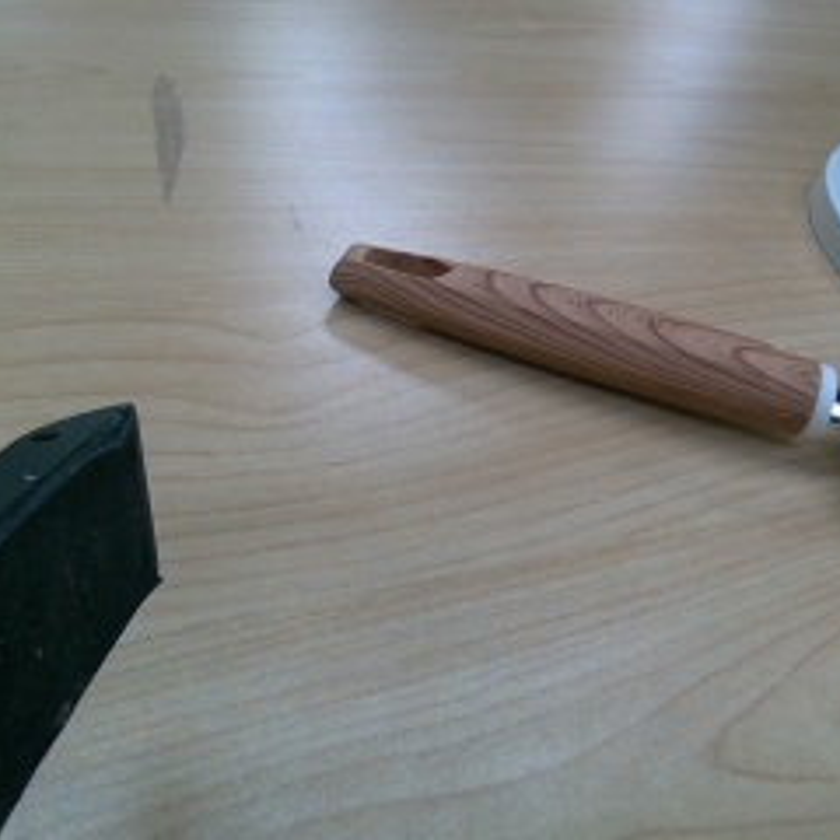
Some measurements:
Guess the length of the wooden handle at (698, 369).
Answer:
11.9 cm, roughly.
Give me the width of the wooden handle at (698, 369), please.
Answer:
It's about 1.9 cm across.
